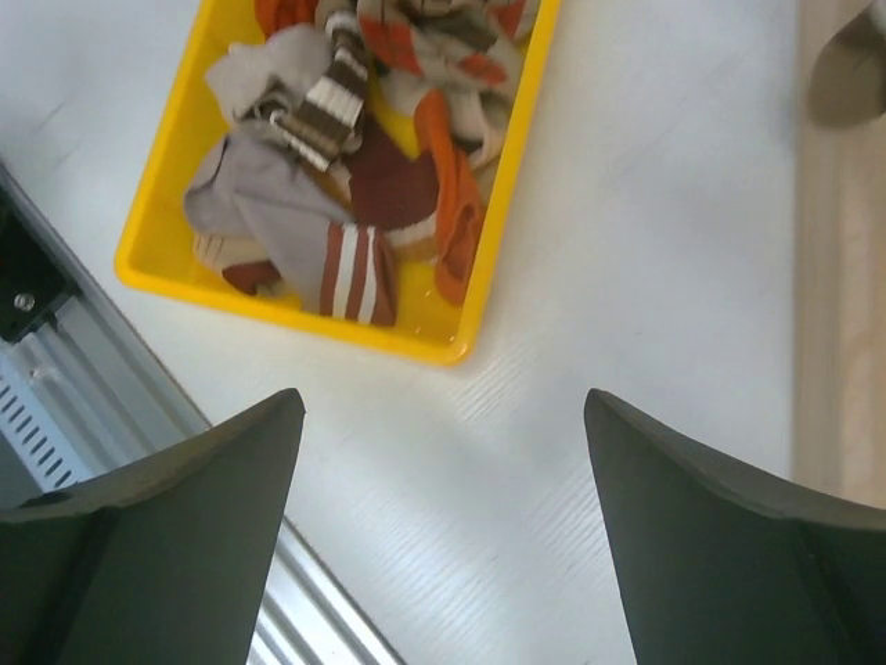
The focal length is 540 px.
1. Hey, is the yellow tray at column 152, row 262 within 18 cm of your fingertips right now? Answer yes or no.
No
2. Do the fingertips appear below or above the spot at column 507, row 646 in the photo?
Above
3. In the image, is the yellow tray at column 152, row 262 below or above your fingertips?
Above
